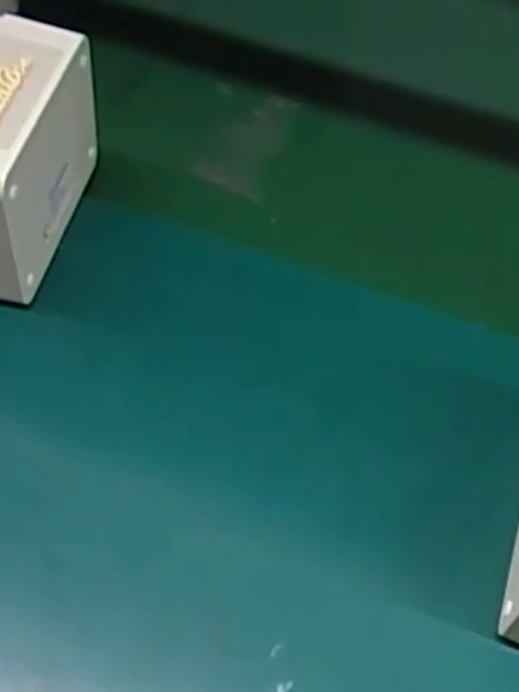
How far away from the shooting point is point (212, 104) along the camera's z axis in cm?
68.0

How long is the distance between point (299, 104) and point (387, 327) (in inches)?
8.93

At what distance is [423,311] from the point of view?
54.2cm

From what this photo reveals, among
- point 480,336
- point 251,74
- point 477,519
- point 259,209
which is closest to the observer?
point 477,519

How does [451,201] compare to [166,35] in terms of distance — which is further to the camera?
[166,35]

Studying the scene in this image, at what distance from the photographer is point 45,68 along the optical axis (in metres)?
0.487

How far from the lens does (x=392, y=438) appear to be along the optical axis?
514 millimetres

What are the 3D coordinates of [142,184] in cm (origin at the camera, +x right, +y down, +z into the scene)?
(-8.1, -11.2, 60.4)

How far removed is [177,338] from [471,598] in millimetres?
241

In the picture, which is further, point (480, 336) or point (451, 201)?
point (451, 201)

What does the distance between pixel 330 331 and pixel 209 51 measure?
0.993 ft

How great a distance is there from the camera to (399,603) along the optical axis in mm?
445

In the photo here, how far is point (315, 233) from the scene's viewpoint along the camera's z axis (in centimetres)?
65.4

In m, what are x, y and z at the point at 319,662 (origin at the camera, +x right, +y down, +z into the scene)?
(0.032, 0.173, 0.456)

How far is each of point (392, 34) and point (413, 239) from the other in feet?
0.871

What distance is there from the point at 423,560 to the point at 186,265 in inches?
9.74

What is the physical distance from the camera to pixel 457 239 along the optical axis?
0.655 m

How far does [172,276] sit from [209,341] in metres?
0.053

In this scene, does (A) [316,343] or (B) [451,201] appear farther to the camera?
(B) [451,201]

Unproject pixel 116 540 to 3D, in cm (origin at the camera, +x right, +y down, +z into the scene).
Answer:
(-9.3, 12.7, 55.5)

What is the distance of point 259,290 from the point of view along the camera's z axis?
564 mm

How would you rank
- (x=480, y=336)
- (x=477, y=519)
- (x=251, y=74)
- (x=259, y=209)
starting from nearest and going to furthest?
1. (x=477, y=519)
2. (x=480, y=336)
3. (x=259, y=209)
4. (x=251, y=74)

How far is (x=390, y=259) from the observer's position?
661mm
